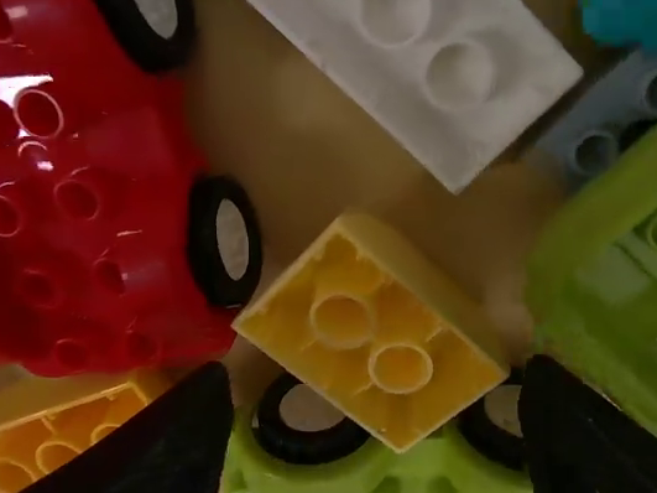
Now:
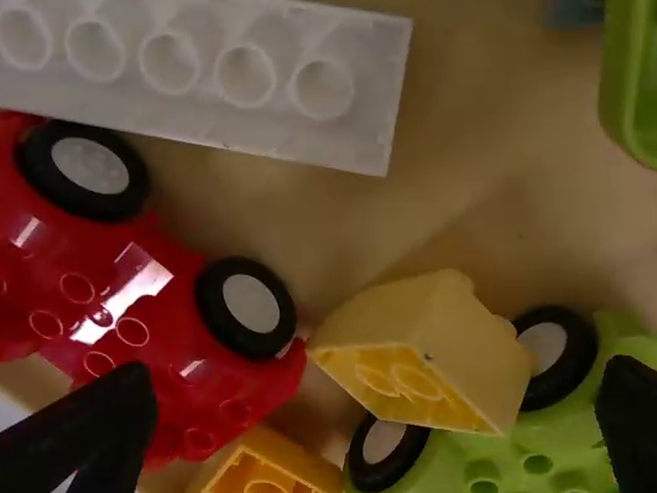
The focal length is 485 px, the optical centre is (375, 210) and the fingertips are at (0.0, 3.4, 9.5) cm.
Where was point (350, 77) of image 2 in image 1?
[488, 85]
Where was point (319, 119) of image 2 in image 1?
[432, 103]
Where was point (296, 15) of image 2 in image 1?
out of view
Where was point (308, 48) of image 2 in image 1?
[466, 27]
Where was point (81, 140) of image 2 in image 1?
out of view
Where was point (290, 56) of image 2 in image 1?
[446, 21]
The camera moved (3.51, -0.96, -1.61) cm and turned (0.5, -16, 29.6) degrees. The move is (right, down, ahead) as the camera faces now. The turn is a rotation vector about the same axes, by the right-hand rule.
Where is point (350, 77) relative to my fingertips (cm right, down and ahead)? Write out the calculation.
In image 1: (488, 85)
Lens distortion: small
Corrected for the turn = (488, 85) rotated by (-0.5, 16, -29.6) degrees = (551, -1)
Shift in x = 551 - 350 = 201 px
Pixels from centre = 551 - 375 = 176 px
Depth = (focal length × move right - pixels from centre × move ahead) / shift = (485 × 3.51 - 176 × (-1.61)) / 201 = (1702.35 - (-283.36)) / 201 = 1985.71 / 201 = 9.9 cm
Right of the camera = (x - centre x) × depth / focal length = (350 - 375) × 9.9 / 485 = -0.5 cm
Down from the camera = (y - centre y) × depth / focal length = (77 - 210) × 9.9 / 485 = -2.7 cm
From the fingertips = (right, down, depth) - fingertips = (-0.5, -2.7, 9.9) - (0.0, 3.4, 9.5) = (-0.5, -6.1, 0.4) cm
Between the fingers? no
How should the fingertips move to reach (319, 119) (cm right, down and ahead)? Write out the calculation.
In image 1: (432, 103)
Lens distortion: small
Corrected for the turn = (432, 103) rotated by (-0.5, 16, -29.6) degrees = (506, 51)
Shift in x = 506 - 319 = 187 px
Pixels from centre = 506 - 375 = 131 px
Depth = (focal length × move right - pixels from centre × move ahead) / shift = (485 × 3.51 - 131 × (-1.61)) / 187 = (1702.35 - (-210.91)) / 187 = 1913.26 / 187 = 10.2 cm
Right of the camera = (x - centre x) × depth / focal length = (319 - 375) × 10.2 / 485 = -1.2 cm
Down from the camera = (y - centre y) × depth / focal length = (119 - 210) × 10.2 / 485 = -1.9 cm
From the fingertips = (right, down, depth) - fingertips = (-1.2, -1.9, 10.2) - (0.0, 3.4, 9.5) = (-1.2, -5.3, 0.7) cm
Between the fingers? no
